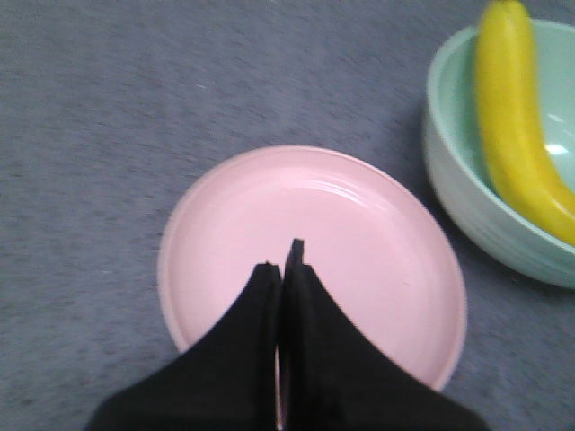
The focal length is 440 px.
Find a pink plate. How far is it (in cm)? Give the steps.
Pixel: (378, 250)
Edges: (164, 236), (461, 281)
Span in pixels = sqrt((461 - 164)**2 + (281 - 236)**2) = 300 px
Actual span ~ 20.0 cm
Distance = focal length * actual span / span in pixels = 440 * 20.0 / 300 = 29.3 cm
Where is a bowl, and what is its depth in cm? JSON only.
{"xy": [522, 246], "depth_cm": 25.1}
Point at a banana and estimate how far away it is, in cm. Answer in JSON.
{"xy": [524, 175], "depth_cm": 31.5}
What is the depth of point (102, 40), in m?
0.42
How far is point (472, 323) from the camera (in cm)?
30.3
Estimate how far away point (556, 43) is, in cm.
34.0
